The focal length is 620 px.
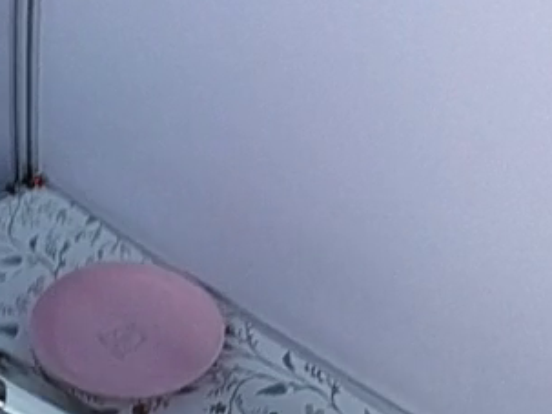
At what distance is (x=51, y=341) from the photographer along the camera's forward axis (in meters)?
0.580

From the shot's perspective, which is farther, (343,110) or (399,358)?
(399,358)

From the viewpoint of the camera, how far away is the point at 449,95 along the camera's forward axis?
0.493m

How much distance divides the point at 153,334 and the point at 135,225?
19.4cm

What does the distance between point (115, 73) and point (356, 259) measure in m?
0.358

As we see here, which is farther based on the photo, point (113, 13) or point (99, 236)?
point (99, 236)

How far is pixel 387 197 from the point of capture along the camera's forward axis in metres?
0.556

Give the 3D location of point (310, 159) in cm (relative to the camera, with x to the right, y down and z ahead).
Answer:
(3.3, -4.5, 59.3)

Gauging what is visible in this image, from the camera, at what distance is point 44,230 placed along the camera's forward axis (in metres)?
0.752

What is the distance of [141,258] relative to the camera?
29.17 inches

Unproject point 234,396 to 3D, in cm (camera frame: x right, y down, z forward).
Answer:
(-3.9, 18.4, 58.3)

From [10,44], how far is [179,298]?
1.402 feet

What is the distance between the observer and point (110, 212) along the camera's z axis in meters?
0.800

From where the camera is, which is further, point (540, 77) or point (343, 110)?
point (343, 110)

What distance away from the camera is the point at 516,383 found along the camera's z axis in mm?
533

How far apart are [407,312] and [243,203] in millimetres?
208

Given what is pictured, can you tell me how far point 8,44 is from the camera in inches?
30.43
